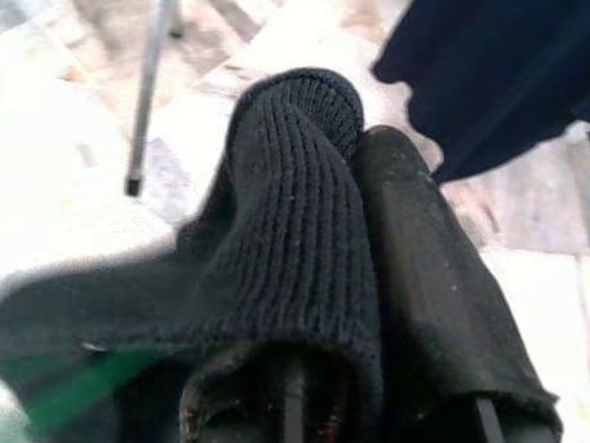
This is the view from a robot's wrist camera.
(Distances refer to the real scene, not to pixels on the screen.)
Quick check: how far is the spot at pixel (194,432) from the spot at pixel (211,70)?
approximately 41.6 in
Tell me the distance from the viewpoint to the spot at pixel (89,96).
approximately 37.5 in
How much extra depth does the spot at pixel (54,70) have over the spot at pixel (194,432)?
approximately 35.2 in
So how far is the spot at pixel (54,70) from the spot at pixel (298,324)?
approximately 40.6 in
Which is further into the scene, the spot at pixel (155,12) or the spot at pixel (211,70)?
the spot at pixel (211,70)
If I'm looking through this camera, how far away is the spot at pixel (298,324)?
approximately 2.6 in
